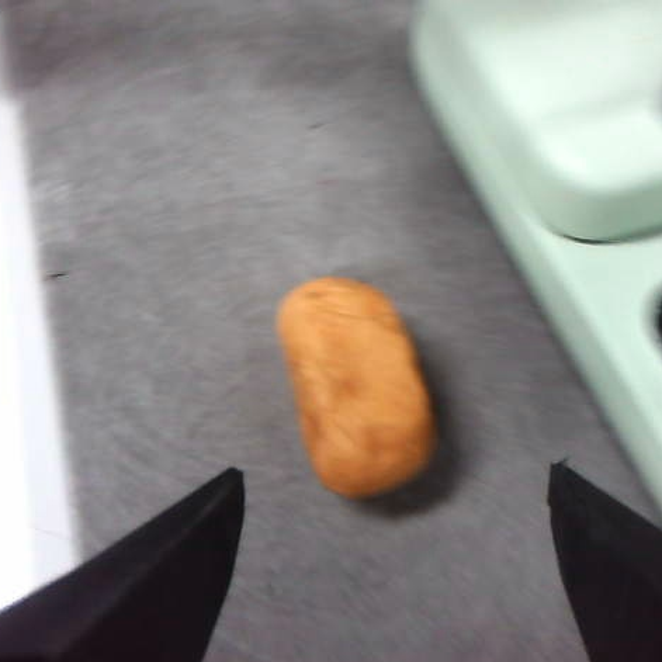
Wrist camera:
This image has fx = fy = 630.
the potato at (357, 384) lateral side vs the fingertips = left
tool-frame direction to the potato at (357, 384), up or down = down
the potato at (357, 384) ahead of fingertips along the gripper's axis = 4.1 in
